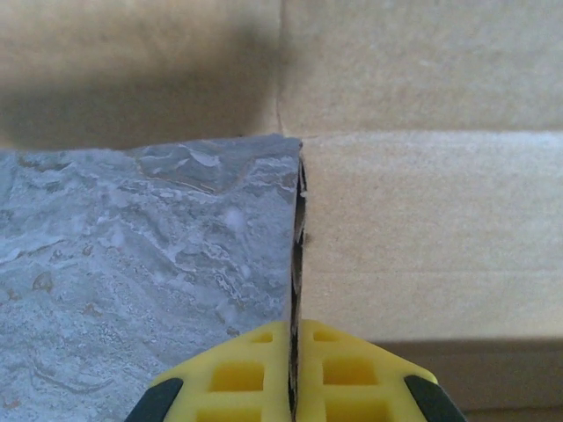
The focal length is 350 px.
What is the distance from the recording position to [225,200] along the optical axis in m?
0.29

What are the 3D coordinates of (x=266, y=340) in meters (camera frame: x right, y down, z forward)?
(-0.004, 0.030, 0.080)

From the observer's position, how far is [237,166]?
31.2 cm

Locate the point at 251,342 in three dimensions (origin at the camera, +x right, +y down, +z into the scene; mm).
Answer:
(-8, 29, 77)

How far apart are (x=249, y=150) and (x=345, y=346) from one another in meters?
0.27

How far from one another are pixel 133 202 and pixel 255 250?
0.358 ft

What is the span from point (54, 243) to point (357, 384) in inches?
10.44

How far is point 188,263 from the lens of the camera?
10.11 inches

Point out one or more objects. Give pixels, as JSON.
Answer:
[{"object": "cardboard", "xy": [422, 229]}]

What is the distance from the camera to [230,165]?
312 mm

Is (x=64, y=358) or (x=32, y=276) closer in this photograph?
(x=64, y=358)

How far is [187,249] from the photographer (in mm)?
263

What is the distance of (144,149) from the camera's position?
1.032ft

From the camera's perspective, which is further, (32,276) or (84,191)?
(84,191)

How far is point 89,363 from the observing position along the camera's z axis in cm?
21.4

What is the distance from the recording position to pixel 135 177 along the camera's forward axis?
29.7 cm

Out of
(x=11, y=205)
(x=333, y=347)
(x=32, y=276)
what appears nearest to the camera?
(x=333, y=347)

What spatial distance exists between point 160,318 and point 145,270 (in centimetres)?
3.9
